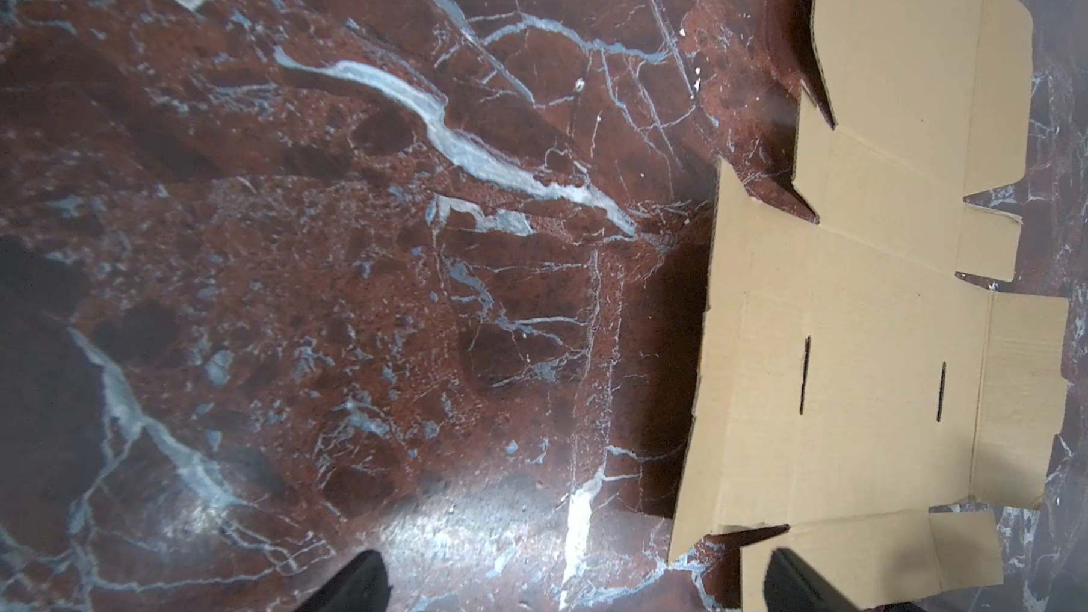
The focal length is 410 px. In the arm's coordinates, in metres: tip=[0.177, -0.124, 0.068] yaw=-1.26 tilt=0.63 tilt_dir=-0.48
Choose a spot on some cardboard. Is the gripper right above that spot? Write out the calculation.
Cardboard: at (876, 369)
Going straight down, the gripper lands at: (501, 482)
Offset right in the picture ~ 0.227 m
Offset up in the picture ~ 0.027 m
Picture right, in the arm's axes = (cos(yaw), sin(yaw)) = (cos(-1.26), sin(-1.26)) = (0.306, -0.952)
Picture up, in the arm's axes = (-sin(yaw), cos(yaw)) = (0.952, 0.306)
Move = offset right * picture right + offset up * picture up = 0.227 * (0.306, -0.952) + 0.027 * (0.952, 0.306) = (0.095, -0.208) m
Target = tip + move = (0.177, -0.124) + (0.095, -0.208) = (0.272, -0.332) m
Distance to move = sqrt(0.095**2 + (-0.208)**2) = 0.229 m
Lined up (within 0.02 m)? 0.229 >= 0.02, so no
